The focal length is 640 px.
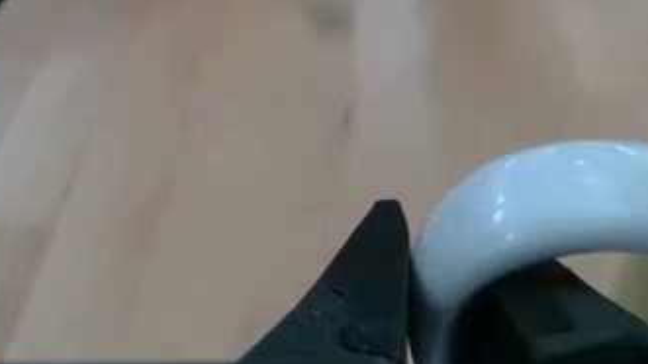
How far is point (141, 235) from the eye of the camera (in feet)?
1.024

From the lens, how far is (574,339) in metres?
0.063

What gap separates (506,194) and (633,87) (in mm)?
366

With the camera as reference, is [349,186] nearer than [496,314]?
No

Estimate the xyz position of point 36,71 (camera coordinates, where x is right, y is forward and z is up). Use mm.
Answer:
(-173, 385, 67)

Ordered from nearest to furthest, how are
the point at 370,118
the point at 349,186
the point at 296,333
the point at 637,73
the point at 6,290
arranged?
the point at 296,333
the point at 6,290
the point at 349,186
the point at 370,118
the point at 637,73

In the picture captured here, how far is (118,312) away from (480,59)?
0.265 meters

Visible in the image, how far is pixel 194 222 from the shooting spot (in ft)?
1.044

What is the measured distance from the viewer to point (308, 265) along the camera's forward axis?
305 mm

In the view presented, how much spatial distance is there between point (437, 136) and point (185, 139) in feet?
0.465

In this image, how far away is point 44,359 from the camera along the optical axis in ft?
0.893

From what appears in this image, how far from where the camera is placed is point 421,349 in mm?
91

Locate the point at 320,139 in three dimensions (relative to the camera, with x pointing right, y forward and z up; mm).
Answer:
(-2, 356, 24)

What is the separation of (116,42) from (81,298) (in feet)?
0.601

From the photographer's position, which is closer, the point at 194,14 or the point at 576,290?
the point at 576,290

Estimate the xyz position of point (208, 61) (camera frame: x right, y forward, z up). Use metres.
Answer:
(-0.071, 0.395, 0.075)

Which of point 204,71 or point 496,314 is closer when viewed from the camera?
point 496,314

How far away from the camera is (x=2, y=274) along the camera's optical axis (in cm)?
29.6

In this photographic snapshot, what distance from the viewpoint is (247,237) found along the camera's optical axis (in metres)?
0.313

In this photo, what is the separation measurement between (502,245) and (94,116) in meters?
0.324

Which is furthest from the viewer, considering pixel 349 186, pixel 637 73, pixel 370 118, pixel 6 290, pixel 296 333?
pixel 637 73

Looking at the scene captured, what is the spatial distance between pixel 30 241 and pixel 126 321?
0.219 feet

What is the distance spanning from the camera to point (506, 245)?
79 mm
